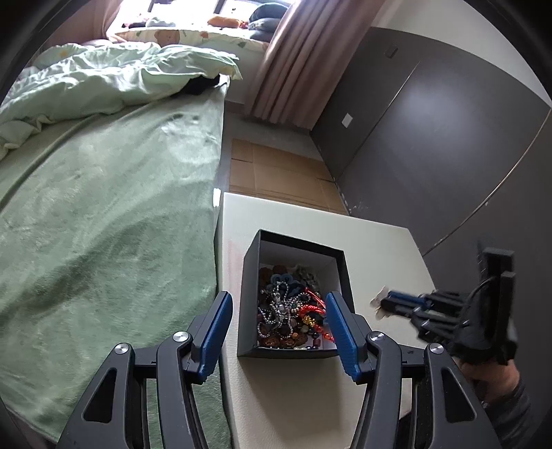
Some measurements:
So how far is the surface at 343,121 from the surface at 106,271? 60.6 in
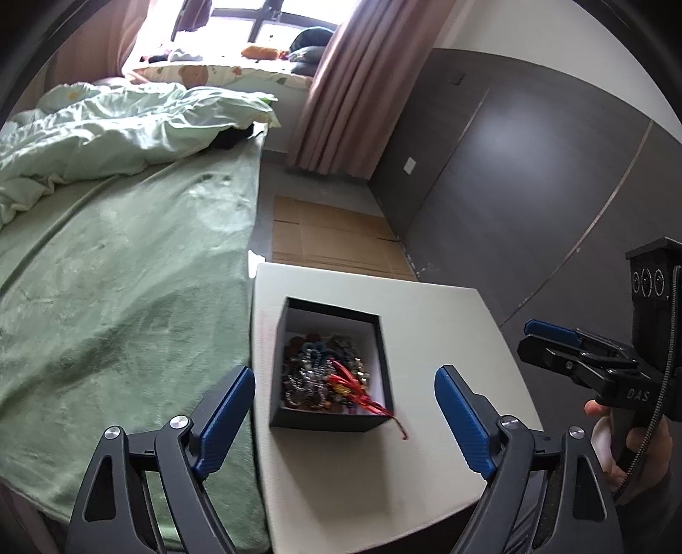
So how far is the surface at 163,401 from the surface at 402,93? 72.2 in
